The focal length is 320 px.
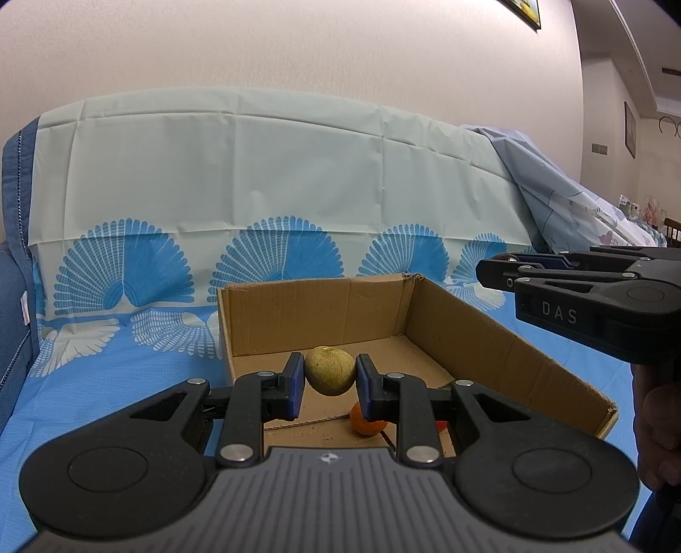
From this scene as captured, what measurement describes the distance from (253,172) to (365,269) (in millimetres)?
308

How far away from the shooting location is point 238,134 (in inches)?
20.17

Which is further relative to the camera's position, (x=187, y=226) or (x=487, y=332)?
(x=187, y=226)

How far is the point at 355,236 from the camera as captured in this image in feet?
2.145

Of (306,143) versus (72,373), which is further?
(306,143)

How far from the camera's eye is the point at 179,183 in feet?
1.579

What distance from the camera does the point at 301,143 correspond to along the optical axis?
1.869 ft

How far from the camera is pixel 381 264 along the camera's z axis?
692 mm

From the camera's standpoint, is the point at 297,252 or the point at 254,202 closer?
the point at 254,202

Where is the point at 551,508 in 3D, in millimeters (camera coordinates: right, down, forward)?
(40, 40, 36)

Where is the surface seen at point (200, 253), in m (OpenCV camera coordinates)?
(-0.226, -0.054, 0.513)

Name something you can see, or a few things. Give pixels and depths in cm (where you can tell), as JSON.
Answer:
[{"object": "yellow-green fruit", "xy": [330, 377], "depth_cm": 14.0}, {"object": "small orange fruit", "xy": [364, 428]}, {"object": "beige wall", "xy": [298, 43], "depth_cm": 62.4}, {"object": "open cardboard box", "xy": [502, 340], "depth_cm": 31.4}]

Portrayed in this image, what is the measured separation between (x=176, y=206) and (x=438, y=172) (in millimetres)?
604

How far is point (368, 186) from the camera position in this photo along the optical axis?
650 mm

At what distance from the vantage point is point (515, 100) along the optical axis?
3.290ft

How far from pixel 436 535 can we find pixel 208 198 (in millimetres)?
559

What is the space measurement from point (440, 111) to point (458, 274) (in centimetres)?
52.9

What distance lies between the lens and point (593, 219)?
708 millimetres
